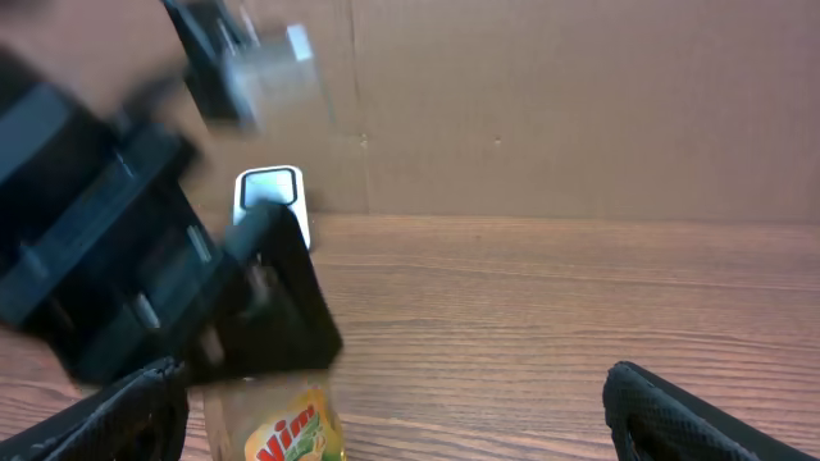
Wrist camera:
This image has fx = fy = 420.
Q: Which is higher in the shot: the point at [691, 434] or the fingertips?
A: the fingertips
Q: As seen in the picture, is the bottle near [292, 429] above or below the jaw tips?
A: below
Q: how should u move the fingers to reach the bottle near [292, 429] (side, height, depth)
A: left: 5.1 cm, then down: 8.8 cm, then forward: 6.0 cm
